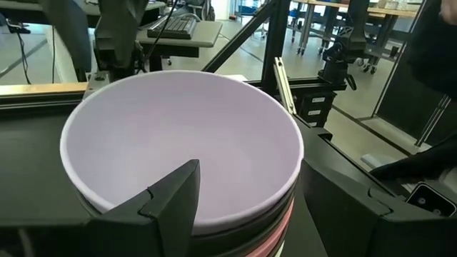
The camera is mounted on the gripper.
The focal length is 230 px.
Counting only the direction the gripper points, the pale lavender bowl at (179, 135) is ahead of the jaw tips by ten centimetres.
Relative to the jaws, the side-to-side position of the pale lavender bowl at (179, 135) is six centimetres left.
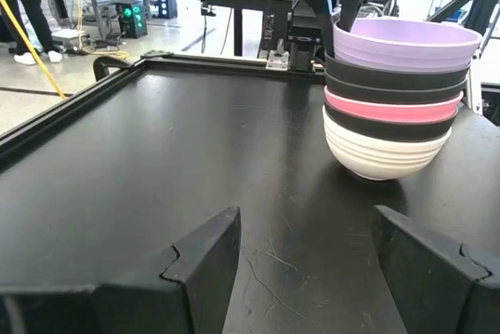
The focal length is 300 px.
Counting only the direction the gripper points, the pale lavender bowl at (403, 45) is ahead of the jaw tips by sixteen centimetres.
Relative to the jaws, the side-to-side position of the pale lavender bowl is nine centimetres right.
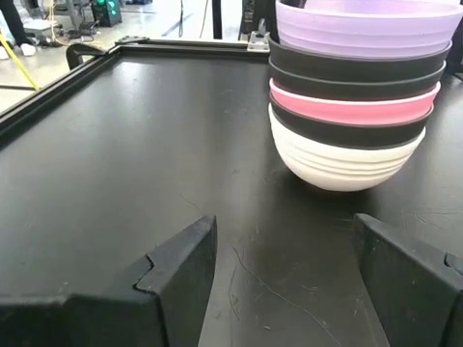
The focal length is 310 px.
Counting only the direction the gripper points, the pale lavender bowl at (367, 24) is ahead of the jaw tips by eleven centimetres.
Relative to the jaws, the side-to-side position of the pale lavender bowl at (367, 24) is five centimetres right.
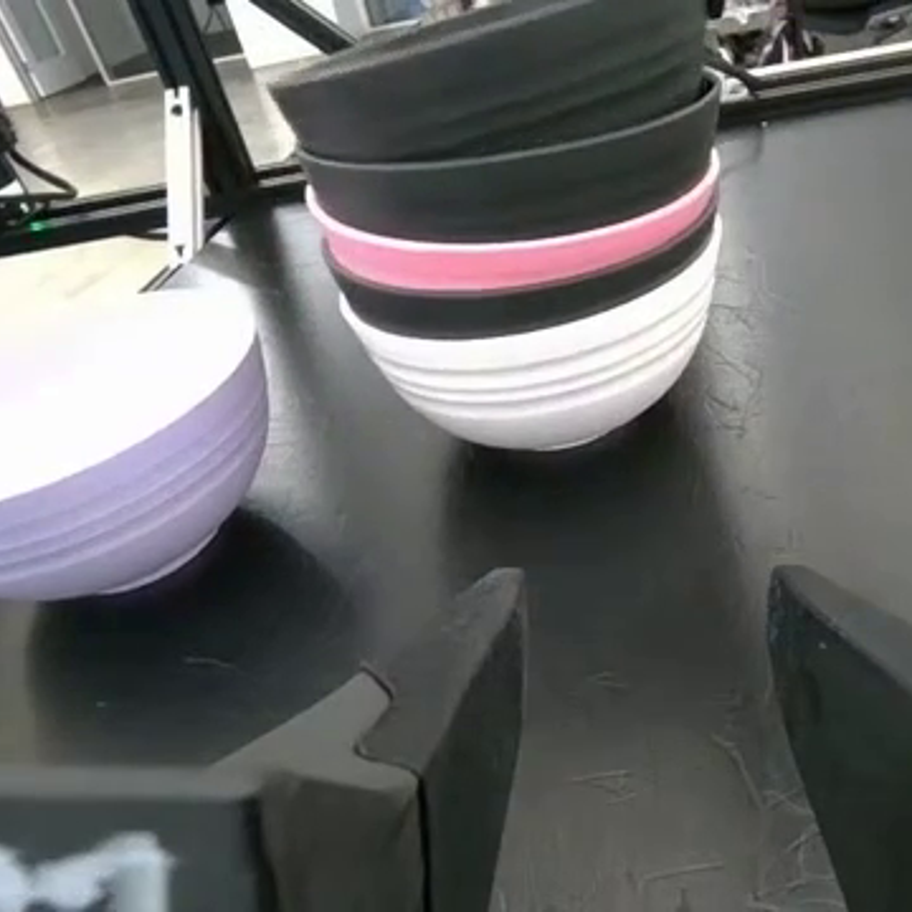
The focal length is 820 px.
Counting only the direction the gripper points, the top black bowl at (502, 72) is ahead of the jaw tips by fifteen centimetres.
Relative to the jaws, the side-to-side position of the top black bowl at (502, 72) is three centimetres left.
